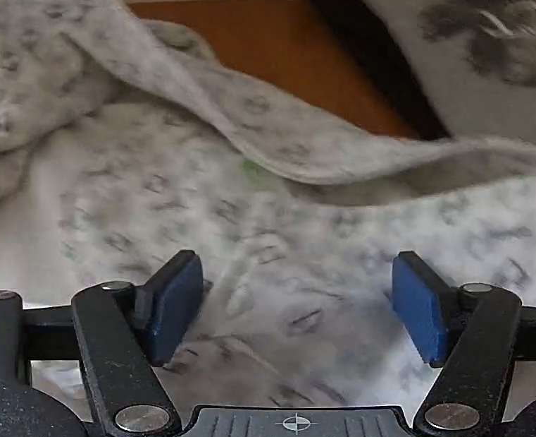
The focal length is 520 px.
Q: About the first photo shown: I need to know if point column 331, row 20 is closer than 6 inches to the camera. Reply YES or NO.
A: NO
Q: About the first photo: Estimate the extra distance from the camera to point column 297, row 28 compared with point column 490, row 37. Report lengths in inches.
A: approx. 3.6 inches
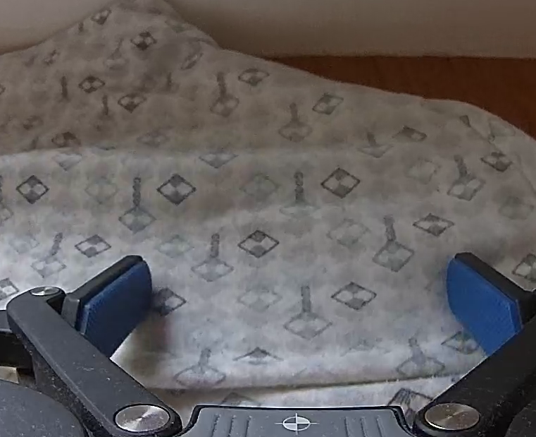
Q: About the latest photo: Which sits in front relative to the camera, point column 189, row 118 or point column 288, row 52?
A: point column 189, row 118
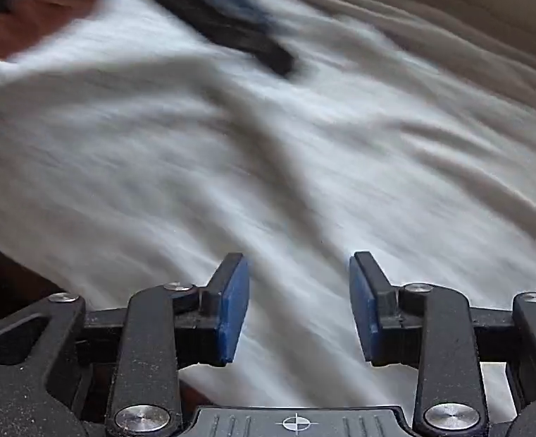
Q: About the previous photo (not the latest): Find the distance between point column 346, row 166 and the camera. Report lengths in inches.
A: approx. 7.0 inches
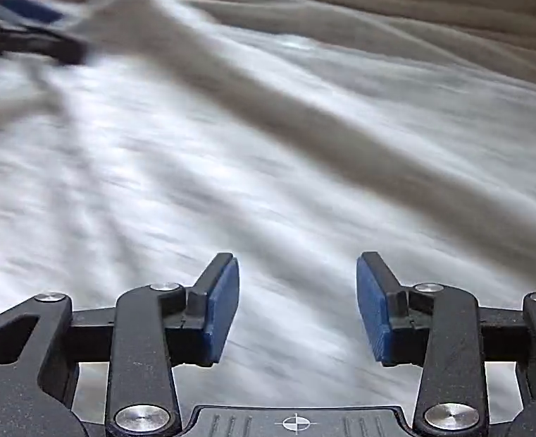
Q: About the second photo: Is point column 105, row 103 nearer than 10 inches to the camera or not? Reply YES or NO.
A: YES
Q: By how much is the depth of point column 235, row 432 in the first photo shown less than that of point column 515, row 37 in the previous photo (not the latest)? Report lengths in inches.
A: 15.2 inches
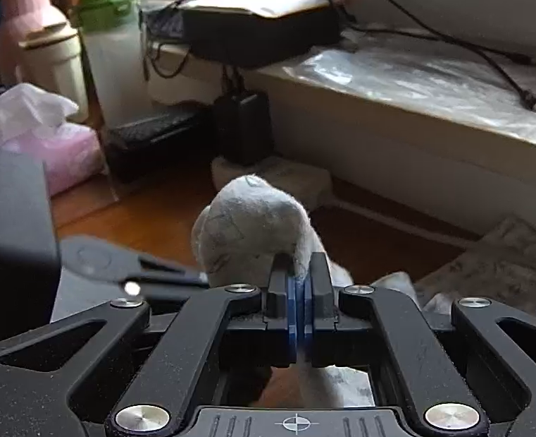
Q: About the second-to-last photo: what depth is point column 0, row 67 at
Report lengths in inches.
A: approx. 13.7 inches
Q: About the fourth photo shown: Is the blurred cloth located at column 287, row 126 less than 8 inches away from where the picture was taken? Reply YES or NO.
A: NO
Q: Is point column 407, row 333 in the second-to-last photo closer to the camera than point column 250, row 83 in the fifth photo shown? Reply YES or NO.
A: YES
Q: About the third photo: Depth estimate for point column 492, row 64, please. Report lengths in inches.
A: approx. 15.1 inches
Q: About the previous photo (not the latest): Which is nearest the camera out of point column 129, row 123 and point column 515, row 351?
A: point column 515, row 351
